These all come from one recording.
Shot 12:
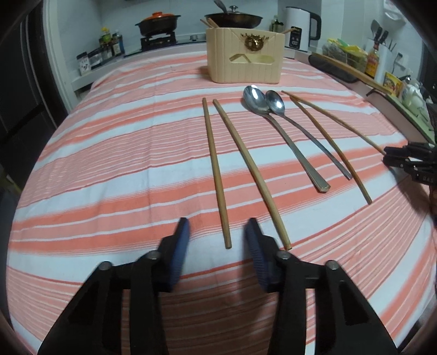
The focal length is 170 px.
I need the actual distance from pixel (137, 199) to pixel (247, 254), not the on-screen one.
10.5 cm.
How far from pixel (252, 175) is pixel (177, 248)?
9.7 cm.
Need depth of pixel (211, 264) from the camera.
10.7 cm.
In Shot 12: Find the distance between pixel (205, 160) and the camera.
16.9 cm.
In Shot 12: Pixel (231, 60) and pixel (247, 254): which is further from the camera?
Pixel (231, 60).
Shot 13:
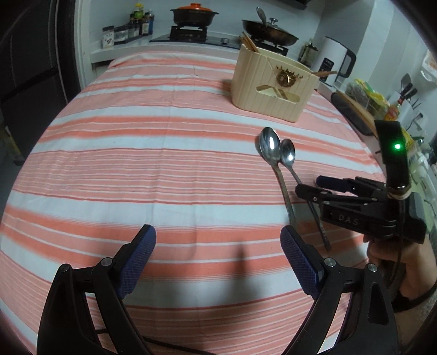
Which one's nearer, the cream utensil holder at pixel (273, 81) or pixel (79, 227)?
Pixel (79, 227).
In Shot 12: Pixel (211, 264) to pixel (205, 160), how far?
10.0 cm.
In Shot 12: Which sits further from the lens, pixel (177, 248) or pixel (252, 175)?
Pixel (252, 175).
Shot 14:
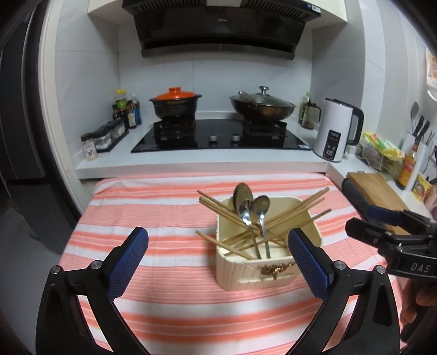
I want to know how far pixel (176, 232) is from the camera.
37.3 cm.
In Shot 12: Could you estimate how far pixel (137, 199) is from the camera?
14.0 cm.
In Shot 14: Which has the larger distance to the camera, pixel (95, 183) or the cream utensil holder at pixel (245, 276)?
Pixel (95, 183).
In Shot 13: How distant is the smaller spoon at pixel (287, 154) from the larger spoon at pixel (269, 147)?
3.2 cm.
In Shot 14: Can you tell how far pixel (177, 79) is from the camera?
87.7 cm.
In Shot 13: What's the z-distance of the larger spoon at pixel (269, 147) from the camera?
23.9 cm.
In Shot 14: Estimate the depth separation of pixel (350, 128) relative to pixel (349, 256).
21.6 cm.
